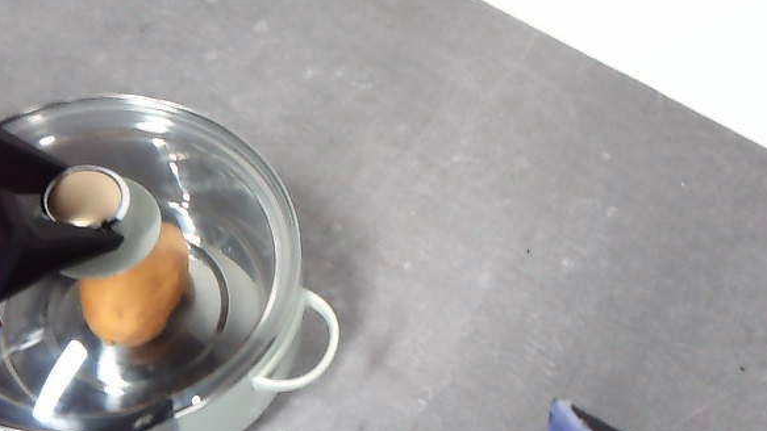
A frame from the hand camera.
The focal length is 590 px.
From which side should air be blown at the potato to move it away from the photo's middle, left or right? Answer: Right
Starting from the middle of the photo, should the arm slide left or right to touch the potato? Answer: Left
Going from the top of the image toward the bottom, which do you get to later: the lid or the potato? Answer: The lid
